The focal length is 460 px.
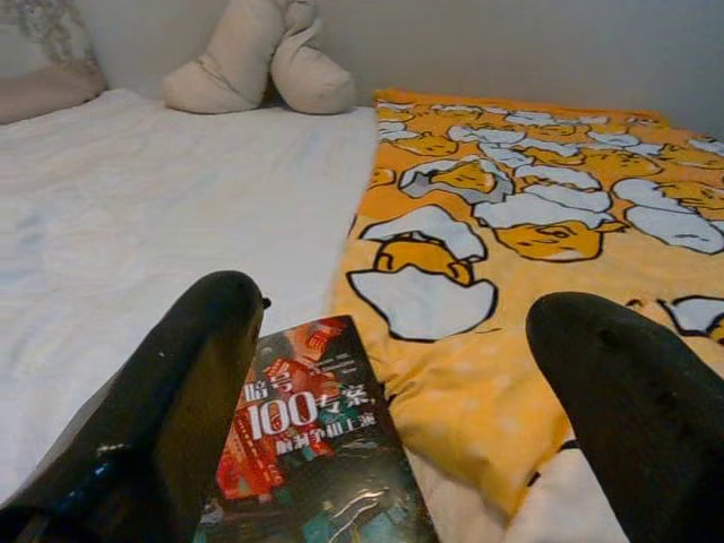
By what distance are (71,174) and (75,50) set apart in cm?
72.2

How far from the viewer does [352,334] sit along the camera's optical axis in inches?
13.38

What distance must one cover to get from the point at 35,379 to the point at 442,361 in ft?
0.97

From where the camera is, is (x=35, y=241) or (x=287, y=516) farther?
(x=35, y=241)

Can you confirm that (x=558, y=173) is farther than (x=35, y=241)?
Yes

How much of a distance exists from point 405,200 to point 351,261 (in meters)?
0.19

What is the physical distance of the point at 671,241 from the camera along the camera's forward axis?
55.4cm

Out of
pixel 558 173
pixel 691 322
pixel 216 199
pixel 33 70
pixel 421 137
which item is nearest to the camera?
pixel 691 322

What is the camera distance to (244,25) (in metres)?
1.07

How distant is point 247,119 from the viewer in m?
1.06

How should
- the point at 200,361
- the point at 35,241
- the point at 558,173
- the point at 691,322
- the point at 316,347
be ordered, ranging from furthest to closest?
the point at 558,173
the point at 35,241
the point at 691,322
the point at 316,347
the point at 200,361

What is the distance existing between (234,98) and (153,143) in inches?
12.77

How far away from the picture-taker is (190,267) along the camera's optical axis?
47.9 cm

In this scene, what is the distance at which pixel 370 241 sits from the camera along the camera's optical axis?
517mm

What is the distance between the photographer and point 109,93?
4.249ft

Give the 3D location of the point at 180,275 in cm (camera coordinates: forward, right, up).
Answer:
(46.6, -18.3, -0.7)

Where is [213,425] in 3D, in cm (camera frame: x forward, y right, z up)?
(7.4, -2.4, -2.6)

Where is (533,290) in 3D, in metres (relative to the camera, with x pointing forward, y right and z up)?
(0.442, 0.167, -0.021)

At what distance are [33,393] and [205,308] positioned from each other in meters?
0.33

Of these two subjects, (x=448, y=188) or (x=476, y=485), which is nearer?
(x=476, y=485)

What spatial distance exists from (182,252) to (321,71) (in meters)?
0.75

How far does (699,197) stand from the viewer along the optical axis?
2.268 feet

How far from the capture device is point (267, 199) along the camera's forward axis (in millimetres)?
644
